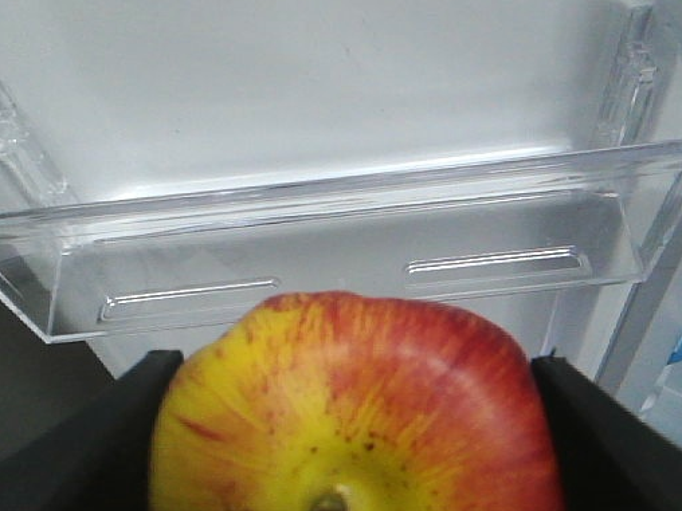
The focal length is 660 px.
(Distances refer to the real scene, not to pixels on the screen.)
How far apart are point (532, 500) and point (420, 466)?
0.056 feet

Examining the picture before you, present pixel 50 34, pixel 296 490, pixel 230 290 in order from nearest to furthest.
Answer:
pixel 296 490, pixel 50 34, pixel 230 290

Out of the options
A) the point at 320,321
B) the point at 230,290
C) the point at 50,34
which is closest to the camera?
the point at 320,321

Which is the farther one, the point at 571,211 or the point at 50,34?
the point at 571,211

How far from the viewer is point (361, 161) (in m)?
0.342

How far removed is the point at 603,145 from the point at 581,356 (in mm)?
248

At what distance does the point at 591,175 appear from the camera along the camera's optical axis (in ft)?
0.777

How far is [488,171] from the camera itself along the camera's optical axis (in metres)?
0.242

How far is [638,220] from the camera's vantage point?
0.306m

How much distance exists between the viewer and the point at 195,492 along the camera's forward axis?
0.090 meters

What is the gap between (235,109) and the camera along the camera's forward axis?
0.310 metres

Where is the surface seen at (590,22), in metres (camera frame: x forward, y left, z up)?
(0.286, -0.108, 0.102)

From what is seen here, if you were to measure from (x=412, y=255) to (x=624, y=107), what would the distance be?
11.7 centimetres

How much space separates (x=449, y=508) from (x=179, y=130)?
0.274 m

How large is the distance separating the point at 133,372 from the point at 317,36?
211mm

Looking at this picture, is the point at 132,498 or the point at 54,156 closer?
the point at 132,498

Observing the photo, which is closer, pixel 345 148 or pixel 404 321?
pixel 404 321

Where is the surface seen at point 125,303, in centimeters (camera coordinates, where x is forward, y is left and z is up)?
(31.4, 10.0, -2.2)

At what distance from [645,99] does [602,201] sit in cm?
5.7

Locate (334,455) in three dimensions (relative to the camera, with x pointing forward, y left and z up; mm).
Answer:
(87, 1, -26)

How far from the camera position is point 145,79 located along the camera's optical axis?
0.293 meters

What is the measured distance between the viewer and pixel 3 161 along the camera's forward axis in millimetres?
291

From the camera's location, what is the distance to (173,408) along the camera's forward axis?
0.095 metres
